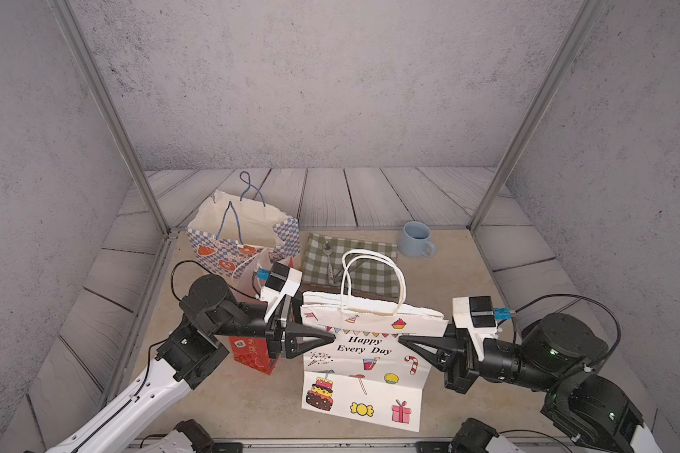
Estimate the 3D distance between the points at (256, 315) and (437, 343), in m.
0.271
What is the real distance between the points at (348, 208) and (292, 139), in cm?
34.0
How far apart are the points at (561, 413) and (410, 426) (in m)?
0.230
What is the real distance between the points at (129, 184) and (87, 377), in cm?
58.3
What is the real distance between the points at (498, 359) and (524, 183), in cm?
76.9
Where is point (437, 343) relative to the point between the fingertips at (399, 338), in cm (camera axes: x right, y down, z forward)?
4.3, -0.3, -3.8
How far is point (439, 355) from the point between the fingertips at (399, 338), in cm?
6.1
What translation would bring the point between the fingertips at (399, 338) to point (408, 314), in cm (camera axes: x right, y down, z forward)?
-0.1, -4.6, -4.4
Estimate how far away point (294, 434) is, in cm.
79.3
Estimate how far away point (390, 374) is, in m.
0.567
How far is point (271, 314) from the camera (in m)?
0.491
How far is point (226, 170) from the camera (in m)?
1.082
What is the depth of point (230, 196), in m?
0.950
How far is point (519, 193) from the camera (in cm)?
101.7
